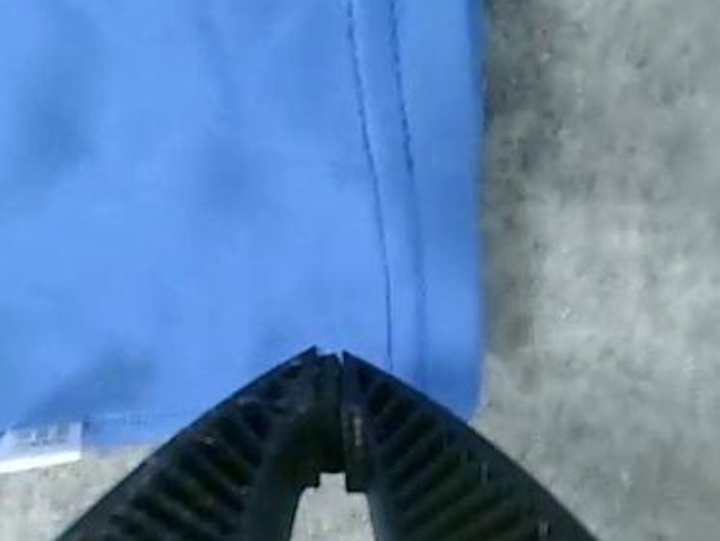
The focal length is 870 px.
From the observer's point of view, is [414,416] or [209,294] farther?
[209,294]

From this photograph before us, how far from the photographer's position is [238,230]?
0.16 m

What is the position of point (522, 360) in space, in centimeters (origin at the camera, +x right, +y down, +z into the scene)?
(3.1, 1.7, 16.9)

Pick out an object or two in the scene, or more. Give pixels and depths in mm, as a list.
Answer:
- small white label [39, 447]: 172 mm
- blue shirt [103, 103]: 150 mm

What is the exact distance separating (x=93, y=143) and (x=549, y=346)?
92 millimetres

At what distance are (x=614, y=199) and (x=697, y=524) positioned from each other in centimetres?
7.4

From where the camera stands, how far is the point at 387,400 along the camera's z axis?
0.416 ft

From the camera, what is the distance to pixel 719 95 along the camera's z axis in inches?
5.87

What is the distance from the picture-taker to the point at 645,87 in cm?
14.9

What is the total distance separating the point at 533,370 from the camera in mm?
170

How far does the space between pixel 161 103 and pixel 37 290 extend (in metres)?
0.04

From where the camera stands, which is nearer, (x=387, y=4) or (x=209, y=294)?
(x=387, y=4)

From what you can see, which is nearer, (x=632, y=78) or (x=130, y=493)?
(x=130, y=493)

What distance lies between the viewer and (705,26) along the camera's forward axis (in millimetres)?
145

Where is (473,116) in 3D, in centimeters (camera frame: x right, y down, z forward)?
(1.8, -2.5, 14.2)

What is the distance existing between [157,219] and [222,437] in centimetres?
5.8

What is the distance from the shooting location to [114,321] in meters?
0.17

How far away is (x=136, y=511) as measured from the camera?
0.10 metres
